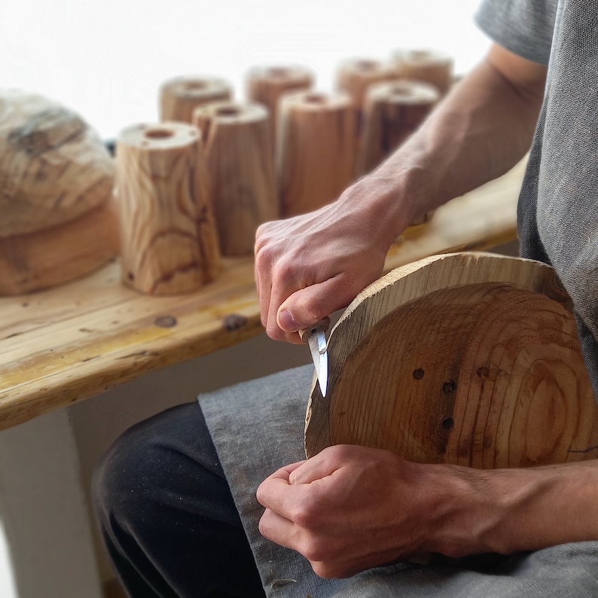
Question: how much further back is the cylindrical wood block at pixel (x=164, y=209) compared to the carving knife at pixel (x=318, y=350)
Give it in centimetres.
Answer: ~27.4 centimetres

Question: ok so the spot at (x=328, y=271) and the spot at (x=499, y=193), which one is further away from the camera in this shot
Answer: the spot at (x=499, y=193)

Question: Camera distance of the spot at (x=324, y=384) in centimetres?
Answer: ~72.8 centimetres

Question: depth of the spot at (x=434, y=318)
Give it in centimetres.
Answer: ~74.3 centimetres

